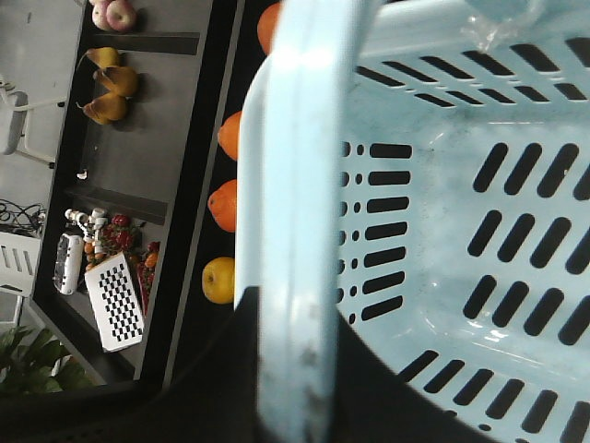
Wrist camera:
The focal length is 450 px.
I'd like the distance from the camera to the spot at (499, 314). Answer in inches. 11.3
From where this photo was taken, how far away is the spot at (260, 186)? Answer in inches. 8.1
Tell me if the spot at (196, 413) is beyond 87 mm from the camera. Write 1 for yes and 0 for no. 0
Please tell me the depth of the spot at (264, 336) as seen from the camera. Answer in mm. 89
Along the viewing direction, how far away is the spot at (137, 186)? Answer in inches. 44.7
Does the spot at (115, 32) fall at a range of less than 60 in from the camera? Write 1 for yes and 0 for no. 1
